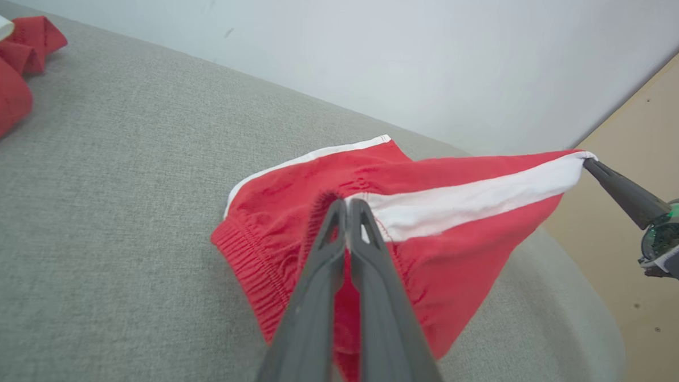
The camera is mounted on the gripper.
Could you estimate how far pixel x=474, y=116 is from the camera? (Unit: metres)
0.774 m from the camera.

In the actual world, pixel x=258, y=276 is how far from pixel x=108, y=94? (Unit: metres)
Best guess: 0.203 m.

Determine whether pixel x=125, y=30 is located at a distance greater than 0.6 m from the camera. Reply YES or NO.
NO

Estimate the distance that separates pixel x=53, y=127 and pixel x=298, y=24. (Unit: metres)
roughly 0.418 m

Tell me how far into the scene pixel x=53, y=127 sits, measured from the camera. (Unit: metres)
It's about 0.178 m away.

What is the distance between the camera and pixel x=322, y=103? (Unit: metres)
The depth is 0.426 m.

